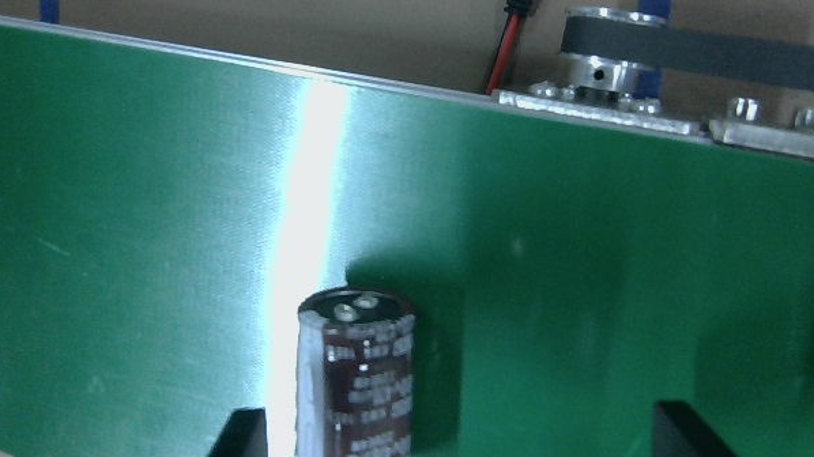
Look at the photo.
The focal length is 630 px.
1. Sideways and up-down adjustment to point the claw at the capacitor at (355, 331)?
2.4 cm left, 2.6 cm up
